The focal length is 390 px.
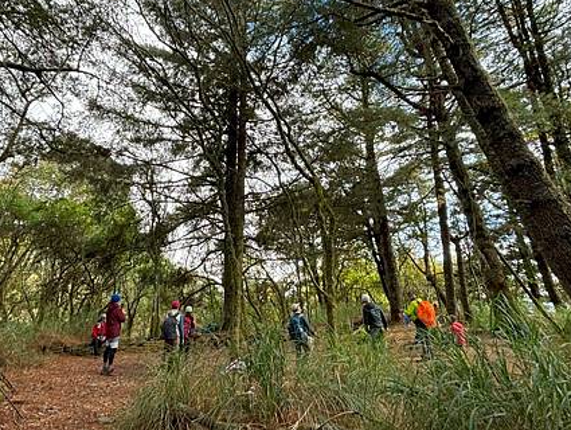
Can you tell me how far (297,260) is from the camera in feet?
27.2

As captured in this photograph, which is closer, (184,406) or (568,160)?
(184,406)

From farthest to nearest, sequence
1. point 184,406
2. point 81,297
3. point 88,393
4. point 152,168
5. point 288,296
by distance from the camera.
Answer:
1. point 81,297
2. point 288,296
3. point 152,168
4. point 88,393
5. point 184,406

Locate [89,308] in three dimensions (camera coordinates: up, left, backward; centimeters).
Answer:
(-292, 617, -1178)

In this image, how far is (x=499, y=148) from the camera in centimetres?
284

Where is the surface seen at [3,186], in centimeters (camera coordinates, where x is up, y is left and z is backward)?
(72, 707, -904)

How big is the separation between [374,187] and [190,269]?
15.3 ft

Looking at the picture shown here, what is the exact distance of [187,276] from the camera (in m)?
9.26

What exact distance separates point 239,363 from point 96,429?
159 centimetres

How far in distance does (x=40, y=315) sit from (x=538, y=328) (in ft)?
38.9

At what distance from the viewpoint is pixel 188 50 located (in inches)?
241

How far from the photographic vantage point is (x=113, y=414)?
3.76 metres

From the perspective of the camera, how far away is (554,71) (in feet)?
25.7

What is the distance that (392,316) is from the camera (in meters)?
10.9

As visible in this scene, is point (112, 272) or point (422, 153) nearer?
point (422, 153)

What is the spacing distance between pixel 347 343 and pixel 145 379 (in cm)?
199

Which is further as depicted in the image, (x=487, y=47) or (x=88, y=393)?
(x=487, y=47)

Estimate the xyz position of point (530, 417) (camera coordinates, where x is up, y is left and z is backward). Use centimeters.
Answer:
(-83, -99, -175)

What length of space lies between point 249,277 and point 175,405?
5.40 meters

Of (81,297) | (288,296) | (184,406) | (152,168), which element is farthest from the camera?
(81,297)

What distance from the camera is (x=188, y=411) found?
3104 mm

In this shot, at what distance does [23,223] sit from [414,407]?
10549 mm

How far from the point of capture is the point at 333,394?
308 cm
